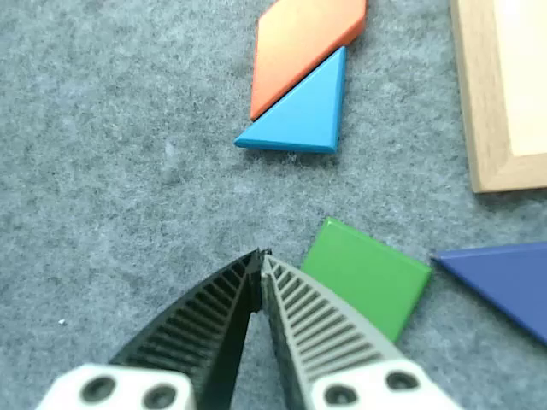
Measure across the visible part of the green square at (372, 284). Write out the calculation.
True span: about 3.5 cm
Edge pixels: (308, 252), (413, 305)
Span in the image = sqrt((413 - 308)^2 + (305 - 252)^2) = 118 px
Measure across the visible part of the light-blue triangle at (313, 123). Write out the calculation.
True span: about 2.5 cm
Edge pixels: (287, 93), (336, 149)
Span in the image = sqrt((336 - 287)^2 + (149 - 93)^2) = 74 px
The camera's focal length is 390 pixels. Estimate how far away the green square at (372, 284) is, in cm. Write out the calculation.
Depth = focal length * true span / span in the image = 390 * 3.5 / 118 = 11.6 cm
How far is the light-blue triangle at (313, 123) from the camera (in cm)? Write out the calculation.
Depth = focal length * true span / span in the image = 390 * 2.5 / 74 = 13.2 cm
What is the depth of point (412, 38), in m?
0.13
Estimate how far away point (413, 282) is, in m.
0.12
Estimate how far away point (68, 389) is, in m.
0.07
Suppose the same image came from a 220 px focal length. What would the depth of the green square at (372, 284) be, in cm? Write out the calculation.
Depth = focal length * true span / span in the image = 220 * 3.5 / 118 = 6.5 cm
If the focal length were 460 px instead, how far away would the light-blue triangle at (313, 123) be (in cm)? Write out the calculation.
Depth = focal length * true span / span in the image = 460 * 2.5 / 74 = 15.5 cm
